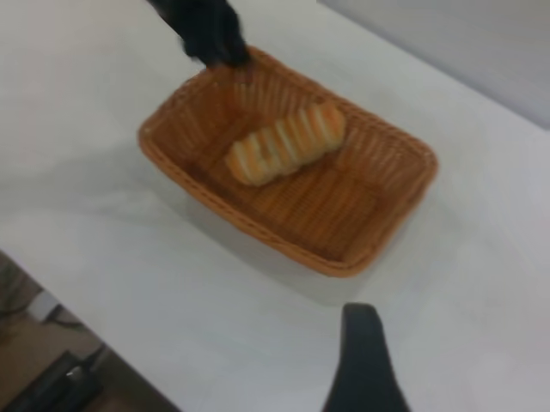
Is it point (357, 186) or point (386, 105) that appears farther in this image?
point (386, 105)

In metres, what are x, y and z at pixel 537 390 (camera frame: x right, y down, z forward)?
(0.277, 0.189, 0.547)

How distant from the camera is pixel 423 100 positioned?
730 mm

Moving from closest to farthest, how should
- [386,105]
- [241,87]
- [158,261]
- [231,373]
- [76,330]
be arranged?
[231,373], [158,261], [241,87], [386,105], [76,330]

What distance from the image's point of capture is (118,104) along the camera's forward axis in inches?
27.65

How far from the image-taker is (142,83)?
72.2 cm

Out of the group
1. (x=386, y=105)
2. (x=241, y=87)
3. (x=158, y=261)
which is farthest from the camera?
(x=386, y=105)

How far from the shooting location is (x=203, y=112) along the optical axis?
637 millimetres

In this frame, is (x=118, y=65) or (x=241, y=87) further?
(x=118, y=65)

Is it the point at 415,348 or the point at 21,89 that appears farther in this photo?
the point at 21,89

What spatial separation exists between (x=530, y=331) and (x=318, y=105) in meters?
0.346

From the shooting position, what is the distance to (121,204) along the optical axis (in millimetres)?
630

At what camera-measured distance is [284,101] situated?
651 mm

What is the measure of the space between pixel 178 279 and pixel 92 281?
94 mm

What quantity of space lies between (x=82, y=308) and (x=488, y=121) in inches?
22.41

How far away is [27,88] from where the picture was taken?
27.89 inches

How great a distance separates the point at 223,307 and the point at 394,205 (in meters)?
0.216

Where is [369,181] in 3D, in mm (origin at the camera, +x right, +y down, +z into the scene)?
(121, -35, 639)

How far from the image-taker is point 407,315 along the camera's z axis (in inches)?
22.83

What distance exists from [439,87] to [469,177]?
150 millimetres

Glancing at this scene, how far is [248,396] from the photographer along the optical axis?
531 mm

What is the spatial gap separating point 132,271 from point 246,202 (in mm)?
152

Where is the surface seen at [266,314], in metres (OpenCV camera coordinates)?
(-0.005, 0.115, 0.572)
